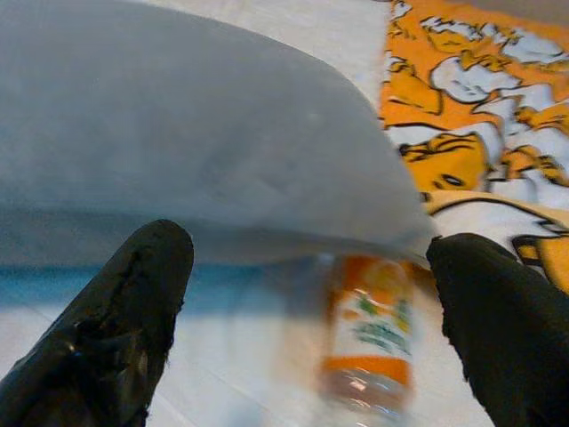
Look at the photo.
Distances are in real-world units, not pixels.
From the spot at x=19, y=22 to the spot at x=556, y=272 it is 14.2 inches.
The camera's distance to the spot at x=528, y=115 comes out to 19.5 inches.
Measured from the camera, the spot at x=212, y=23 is 10.0 inches away.
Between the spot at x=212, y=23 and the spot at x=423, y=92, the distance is 14.4 inches.
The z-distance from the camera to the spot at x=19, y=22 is 8.4 inches.
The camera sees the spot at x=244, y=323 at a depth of 10.4 inches.
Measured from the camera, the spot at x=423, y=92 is 20.4 inches away.
